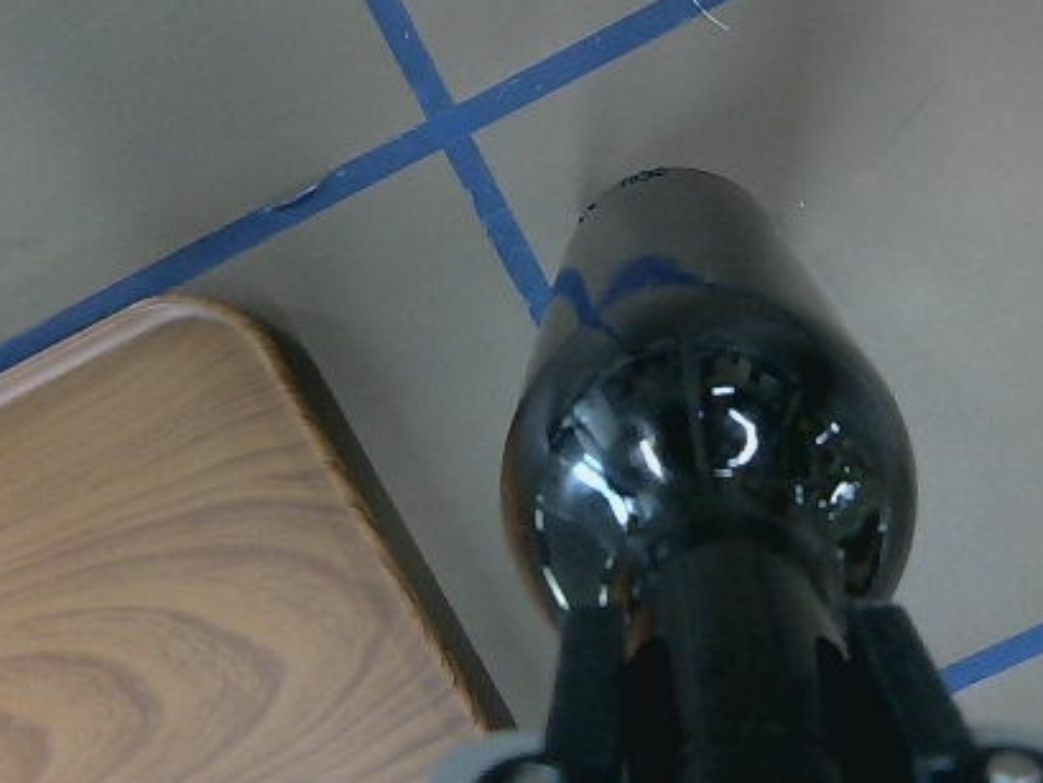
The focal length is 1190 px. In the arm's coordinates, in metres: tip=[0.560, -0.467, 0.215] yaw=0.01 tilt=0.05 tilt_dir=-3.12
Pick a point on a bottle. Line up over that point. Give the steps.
Bottle: at (710, 445)
Spot straight below the gripper: (722, 343)
Offset right in the picture ≈ -0.003 m
Offset up in the picture ≈ 0.025 m (as if seen from straight overhead; perspective puts the point's pixel below the landing spot)
Picture right, in the arm's axes = (cos(yaw), sin(yaw)) = (cos(0.01), sin(0.01)) = (1.000, 0.010)
Picture up, in the arm's axes = (-sin(yaw), cos(yaw)) = (-0.010, 1.000)
Move = offset right * picture right + offset up * picture up = -0.003 * (1.000, 0.010) + 0.025 * (-0.010, 1.000) = (-0.003, 0.025) m
Goal = tip + move = (0.560, -0.467) + (-0.003, 0.025) = (0.557, -0.442) m
Distance to move = sqrt((-0.003)^2 + 0.025^2) = 0.025 m
Lined up before moving (within 0.02 m)? 0.025 >= 0.02, so no
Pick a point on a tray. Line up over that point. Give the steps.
Tray: at (80, 575)
Spot straight below the gripper: (722, 343)
Offset right in the picture ≈ -0.221 m
Offset up in the picture ≈ -0.078 m
Picture right, in the arm's axes = (cos(yaw), sin(yaw)) = (cos(0.01), sin(0.01)) = (1.000, 0.010)
Picture up, in the arm's axes = (-sin(yaw), cos(yaw)) = (-0.010, 1.000)
Move = offset right * picture right + offset up * picture up = -0.221 * (1.000, 0.010) + (-0.078) * (-0.010, 1.000) = (-0.220, -0.080) m
Goal = tip + move = (0.560, -0.467) + (-0.220, -0.080) = (0.340, -0.547) m
Distance to move = sqrt((-0.220)^2 + (-0.080)^2) = 0.234 m
Lined up before moving (within 0.02 m)? 0.234 >= 0.02, so no
